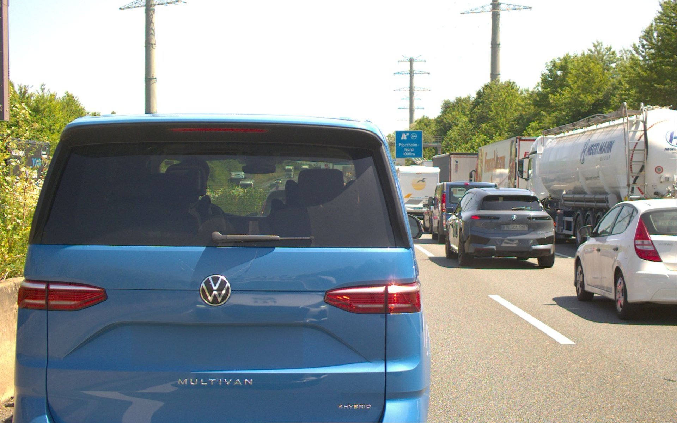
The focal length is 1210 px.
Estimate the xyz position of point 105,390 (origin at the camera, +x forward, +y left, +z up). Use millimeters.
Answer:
(4995, 954, -753)

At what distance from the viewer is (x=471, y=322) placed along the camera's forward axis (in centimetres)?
1437

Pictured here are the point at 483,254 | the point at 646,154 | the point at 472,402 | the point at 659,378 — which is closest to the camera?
the point at 472,402

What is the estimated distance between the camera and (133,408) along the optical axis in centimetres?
501

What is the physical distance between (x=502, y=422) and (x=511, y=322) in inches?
256

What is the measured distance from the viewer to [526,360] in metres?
11.1

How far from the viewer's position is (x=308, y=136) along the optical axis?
5021 mm

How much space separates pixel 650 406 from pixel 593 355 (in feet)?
8.86

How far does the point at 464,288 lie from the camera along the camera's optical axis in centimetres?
1954

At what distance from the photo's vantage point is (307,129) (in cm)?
510

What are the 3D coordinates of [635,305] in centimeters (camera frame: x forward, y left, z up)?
(1436, -355, -116)

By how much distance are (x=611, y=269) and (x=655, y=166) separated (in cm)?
1462

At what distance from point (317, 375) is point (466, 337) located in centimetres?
794

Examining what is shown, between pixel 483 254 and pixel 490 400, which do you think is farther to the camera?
pixel 483 254

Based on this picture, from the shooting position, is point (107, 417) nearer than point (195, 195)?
Yes

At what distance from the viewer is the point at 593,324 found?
14.4 metres

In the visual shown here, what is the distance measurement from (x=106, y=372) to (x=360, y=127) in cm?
156

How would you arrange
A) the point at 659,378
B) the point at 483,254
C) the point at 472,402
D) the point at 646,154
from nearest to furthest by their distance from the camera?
the point at 472,402, the point at 659,378, the point at 483,254, the point at 646,154

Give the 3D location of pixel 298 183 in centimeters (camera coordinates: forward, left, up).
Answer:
(509, 16, 10)

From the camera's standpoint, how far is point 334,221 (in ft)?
16.6

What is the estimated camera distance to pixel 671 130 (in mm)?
29720

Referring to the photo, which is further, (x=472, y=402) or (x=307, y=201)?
(x=472, y=402)

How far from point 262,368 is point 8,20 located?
688cm
